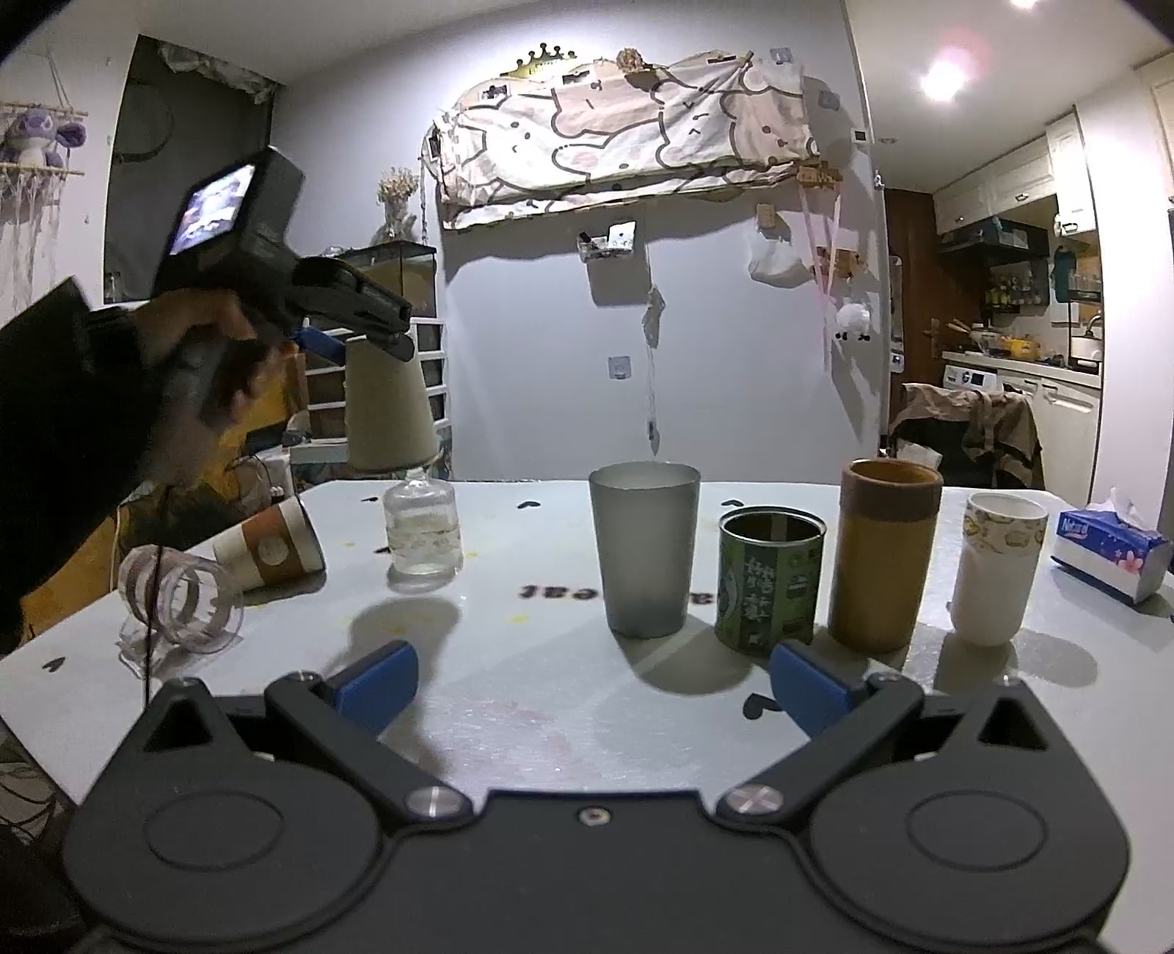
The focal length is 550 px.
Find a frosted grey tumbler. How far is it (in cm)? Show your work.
Location: (646, 547)
Endpoints: (642, 460), (660, 637)
Apparent size = √((660 − 642)² + (637 − 460)²) = 178 px
Actual size ≈ 12.4 cm
Distance from the camera = focal length × actual size / apparent size = 550 × 12.4 / 178 = 38.3 cm
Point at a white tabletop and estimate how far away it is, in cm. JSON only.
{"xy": [513, 682], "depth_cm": 32.7}
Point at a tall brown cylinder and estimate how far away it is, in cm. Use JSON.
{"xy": [884, 553], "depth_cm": 30.7}
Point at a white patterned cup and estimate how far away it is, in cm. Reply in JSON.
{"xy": [995, 563], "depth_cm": 28.5}
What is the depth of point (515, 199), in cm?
116.6
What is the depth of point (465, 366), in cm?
136.3
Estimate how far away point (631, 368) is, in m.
1.289
